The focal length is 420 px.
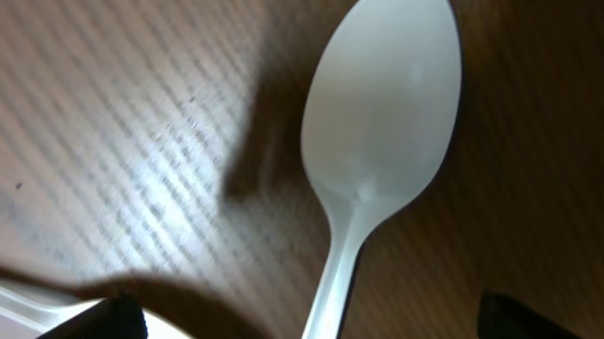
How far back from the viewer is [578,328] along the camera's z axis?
12.5 centimetres

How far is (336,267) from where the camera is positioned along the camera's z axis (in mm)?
124

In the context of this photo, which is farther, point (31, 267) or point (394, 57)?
point (31, 267)

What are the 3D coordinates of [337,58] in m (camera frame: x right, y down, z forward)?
(0.009, -0.028, 0.104)

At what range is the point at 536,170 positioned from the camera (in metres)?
0.110

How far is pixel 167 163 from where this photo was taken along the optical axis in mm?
118

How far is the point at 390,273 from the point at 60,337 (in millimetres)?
86

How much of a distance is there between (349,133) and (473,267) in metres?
0.054

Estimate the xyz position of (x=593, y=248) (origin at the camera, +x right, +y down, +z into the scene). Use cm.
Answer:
(8.2, 2.2, 11.6)

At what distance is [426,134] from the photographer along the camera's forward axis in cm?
10.9

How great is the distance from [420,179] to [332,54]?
0.041m

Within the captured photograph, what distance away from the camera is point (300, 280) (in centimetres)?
12.8

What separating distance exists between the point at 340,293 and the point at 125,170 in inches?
2.85

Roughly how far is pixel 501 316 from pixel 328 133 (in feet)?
0.191

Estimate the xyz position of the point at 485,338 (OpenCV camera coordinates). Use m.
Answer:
(0.041, 0.038, 0.092)

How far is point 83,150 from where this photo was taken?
0.119 m

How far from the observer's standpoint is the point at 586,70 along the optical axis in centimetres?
10.1

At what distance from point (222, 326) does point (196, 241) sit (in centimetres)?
3.2

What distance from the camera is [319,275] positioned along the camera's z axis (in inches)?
4.97

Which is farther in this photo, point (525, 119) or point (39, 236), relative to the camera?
point (39, 236)

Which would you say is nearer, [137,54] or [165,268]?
[137,54]
